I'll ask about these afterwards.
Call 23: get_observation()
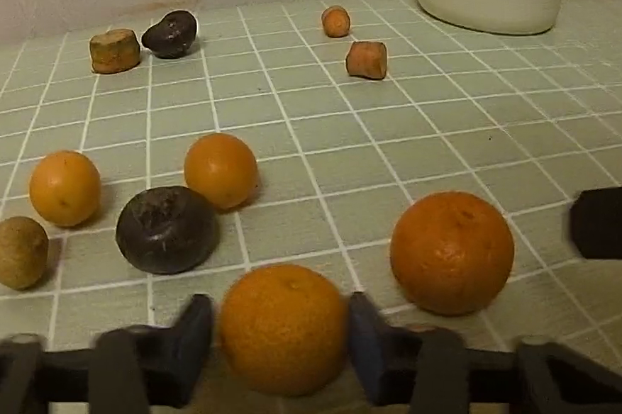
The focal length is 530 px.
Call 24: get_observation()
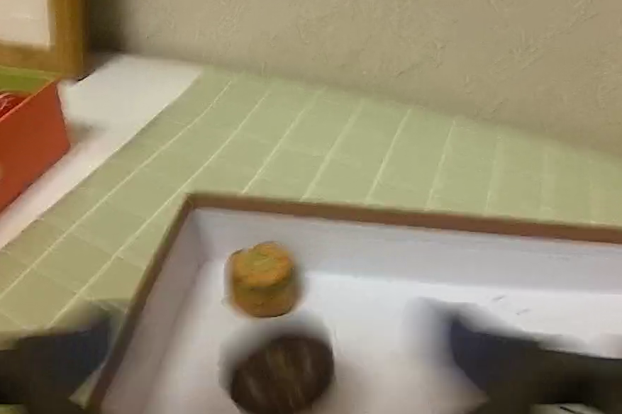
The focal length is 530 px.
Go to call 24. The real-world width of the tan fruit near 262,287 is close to 3.3 centimeters.
